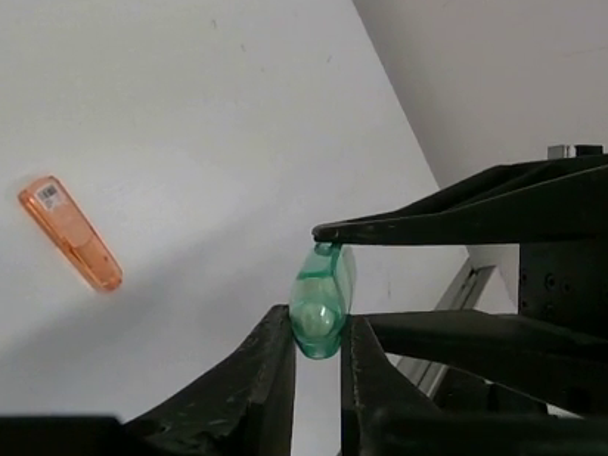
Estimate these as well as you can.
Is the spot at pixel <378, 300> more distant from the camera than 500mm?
yes
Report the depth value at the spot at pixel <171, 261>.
449mm
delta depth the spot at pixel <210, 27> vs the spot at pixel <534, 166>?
368mm
